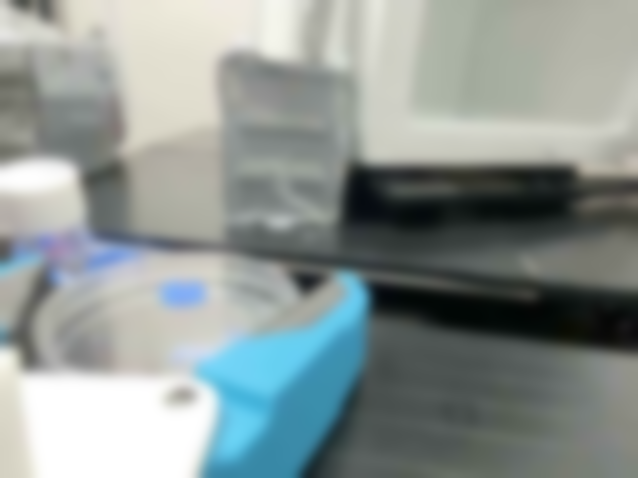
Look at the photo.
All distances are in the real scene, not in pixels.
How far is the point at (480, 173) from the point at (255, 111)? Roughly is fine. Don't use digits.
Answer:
nine inches
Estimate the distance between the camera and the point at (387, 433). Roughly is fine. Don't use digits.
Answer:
five inches
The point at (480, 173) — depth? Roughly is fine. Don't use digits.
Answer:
seventeen inches
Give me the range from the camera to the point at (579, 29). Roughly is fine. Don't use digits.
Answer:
nineteen inches
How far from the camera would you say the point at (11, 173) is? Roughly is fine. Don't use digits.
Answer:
nine inches
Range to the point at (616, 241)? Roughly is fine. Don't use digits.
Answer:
thirteen inches
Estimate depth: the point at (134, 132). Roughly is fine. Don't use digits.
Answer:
thirty-six inches
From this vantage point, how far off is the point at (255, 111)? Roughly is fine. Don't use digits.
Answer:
twelve inches
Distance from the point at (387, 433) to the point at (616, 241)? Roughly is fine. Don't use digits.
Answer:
eleven inches
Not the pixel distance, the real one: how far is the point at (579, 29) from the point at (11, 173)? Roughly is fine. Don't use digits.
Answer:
twenty-two inches
